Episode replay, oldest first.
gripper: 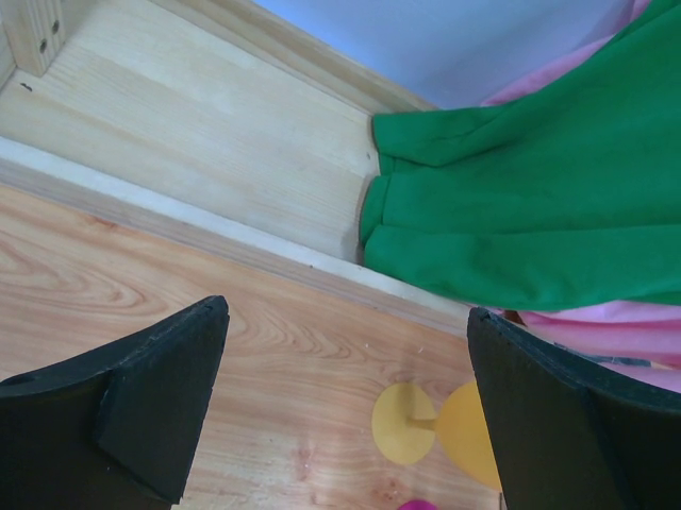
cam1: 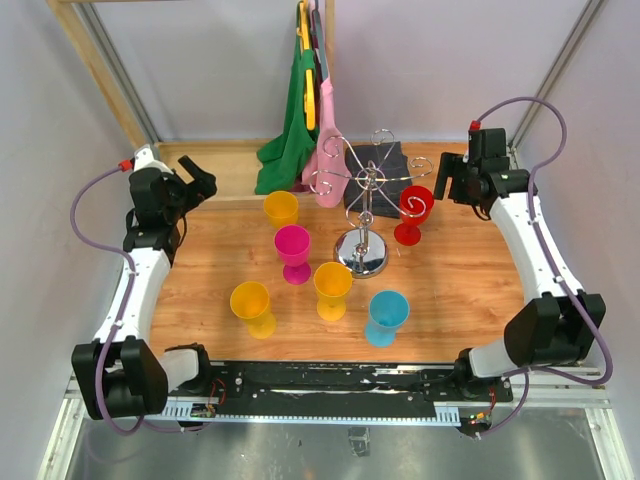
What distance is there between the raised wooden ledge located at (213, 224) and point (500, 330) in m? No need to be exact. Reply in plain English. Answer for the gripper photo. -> About 0.25 m.
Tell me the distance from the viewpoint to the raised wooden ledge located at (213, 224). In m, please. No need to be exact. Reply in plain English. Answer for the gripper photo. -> Roughly 0.31 m.
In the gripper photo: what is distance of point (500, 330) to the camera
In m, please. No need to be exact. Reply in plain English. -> 0.12 m or so.
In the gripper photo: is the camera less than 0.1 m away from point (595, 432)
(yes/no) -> Yes
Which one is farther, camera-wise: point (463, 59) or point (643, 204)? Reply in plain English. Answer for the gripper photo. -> Point (463, 59), I'd say.
